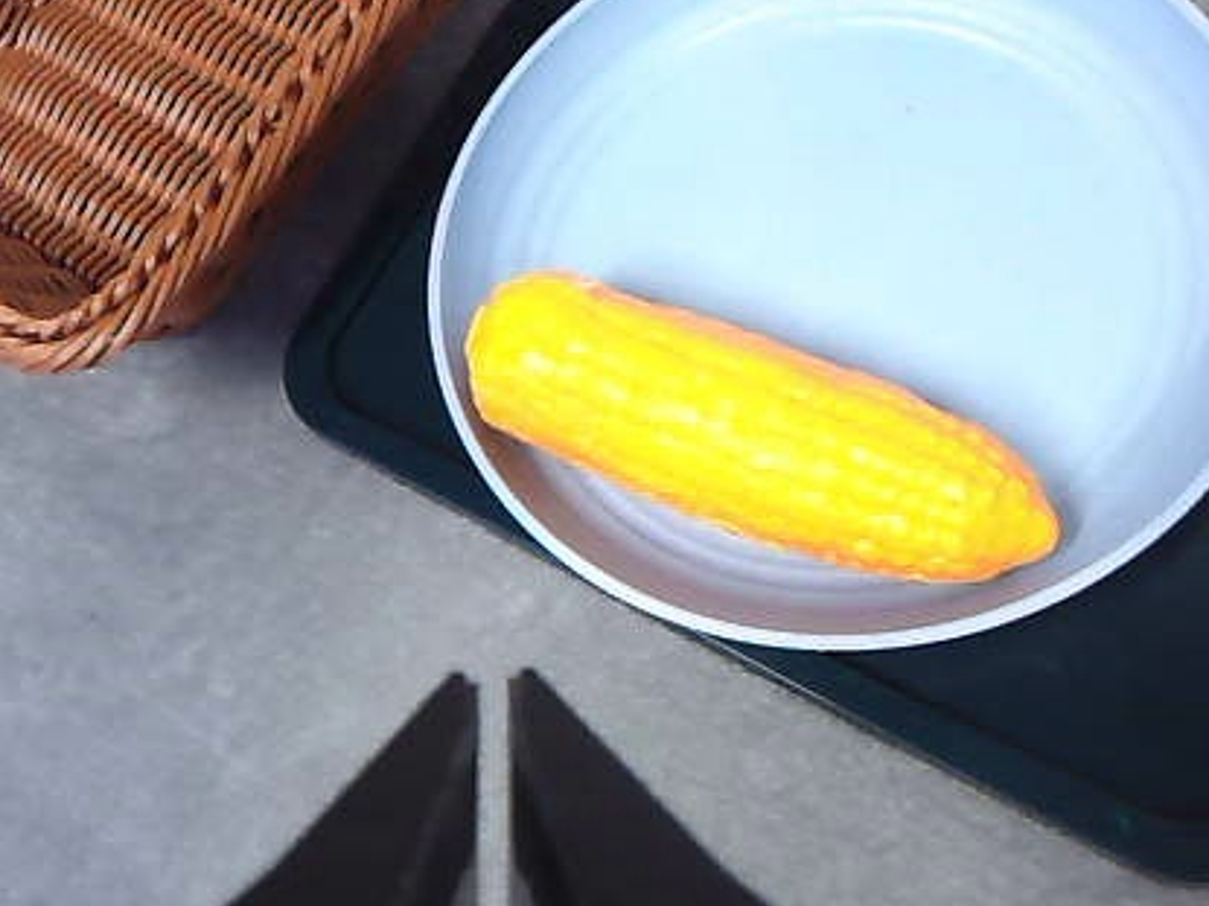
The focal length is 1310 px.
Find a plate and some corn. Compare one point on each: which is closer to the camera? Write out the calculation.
Plate: at (924, 138), depth: about 34.0 cm
Corn: at (796, 450), depth: about 27.8 cm
Comparison: 27.8 < 34.0
Answer: corn
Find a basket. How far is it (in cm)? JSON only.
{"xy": [50, 120], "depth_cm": 42.5}
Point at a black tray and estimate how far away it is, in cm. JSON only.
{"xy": [1172, 712], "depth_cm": 27.5}
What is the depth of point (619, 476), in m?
0.301
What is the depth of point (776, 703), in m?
0.301
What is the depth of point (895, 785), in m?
0.287
